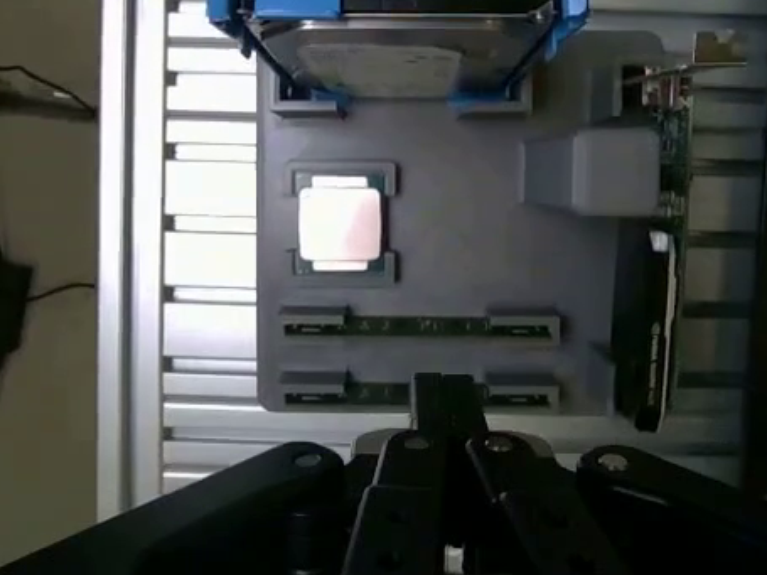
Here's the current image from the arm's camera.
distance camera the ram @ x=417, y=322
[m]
0.356 m
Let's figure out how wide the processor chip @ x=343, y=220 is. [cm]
4.3 cm
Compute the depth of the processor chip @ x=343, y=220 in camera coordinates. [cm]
34.4 cm
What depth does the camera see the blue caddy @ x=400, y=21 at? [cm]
20.9 cm
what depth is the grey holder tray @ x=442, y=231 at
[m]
0.357 m
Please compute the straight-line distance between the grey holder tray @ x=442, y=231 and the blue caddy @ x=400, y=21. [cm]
16.6 cm
